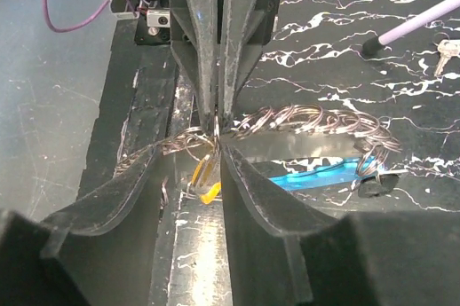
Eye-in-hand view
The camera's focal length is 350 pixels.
Operator: left or right of the jaws: the small silver key at 448,52
Reply in plain English.
Robot: Right.
Operator: What's the camera's distance to the small silver key at 448,52? Roughly is fine. Reply in plain English.
Robot: The camera is 44 centimeters from the small silver key at 448,52.
